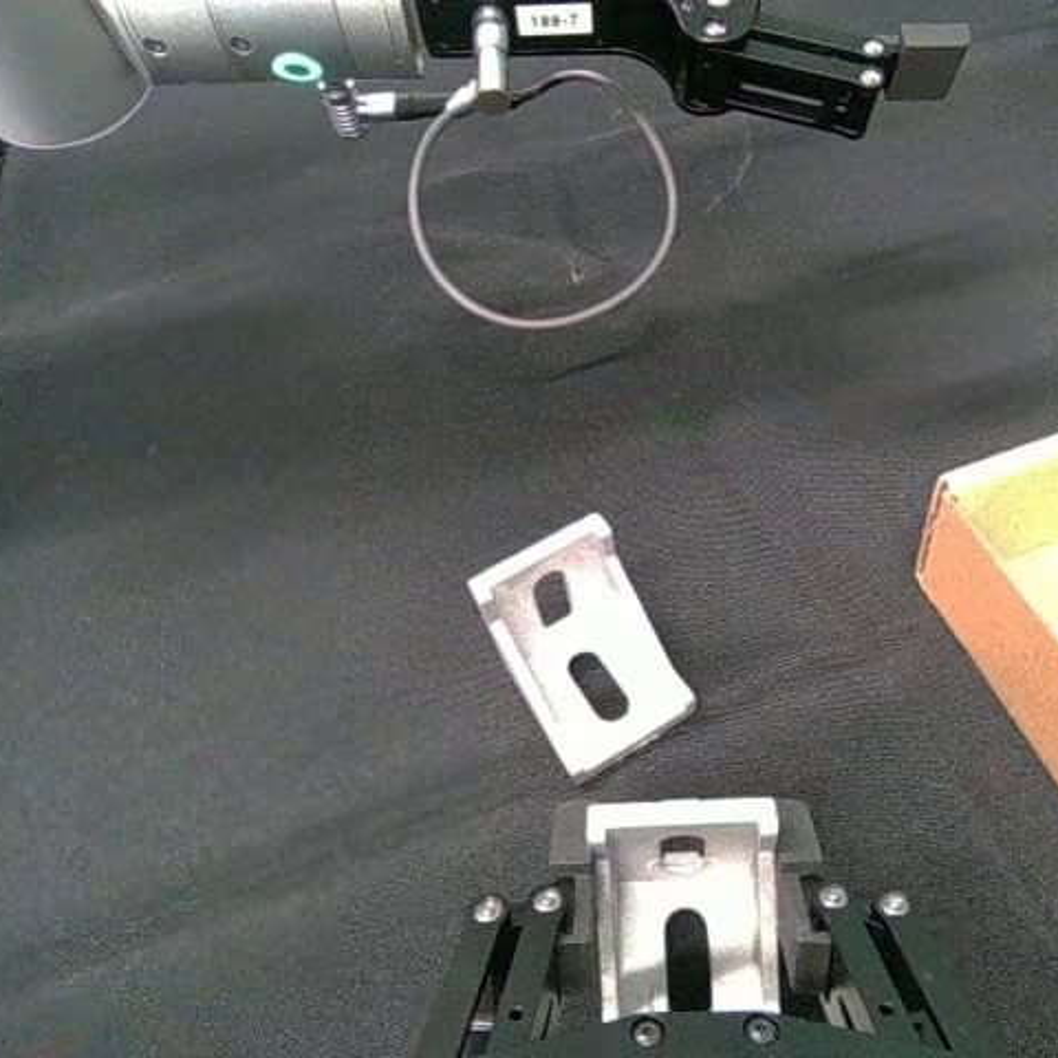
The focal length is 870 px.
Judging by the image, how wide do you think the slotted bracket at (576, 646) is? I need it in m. about 0.037 meters
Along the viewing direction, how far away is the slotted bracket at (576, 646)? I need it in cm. about 22.5 centimeters
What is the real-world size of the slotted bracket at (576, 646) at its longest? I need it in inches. about 2.2 inches
